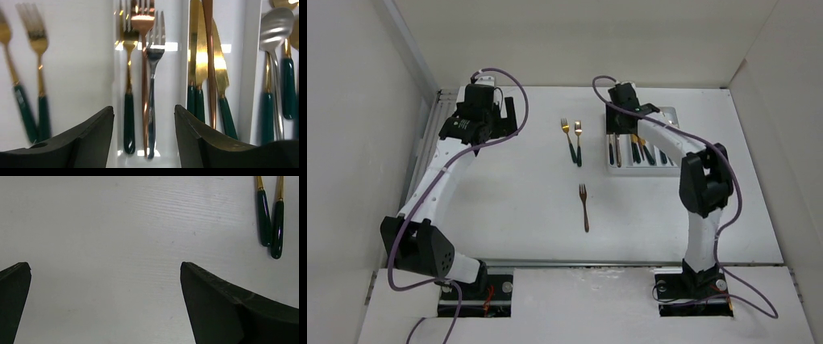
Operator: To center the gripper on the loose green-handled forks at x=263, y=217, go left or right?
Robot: right
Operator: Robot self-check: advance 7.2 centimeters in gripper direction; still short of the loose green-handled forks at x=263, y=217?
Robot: yes
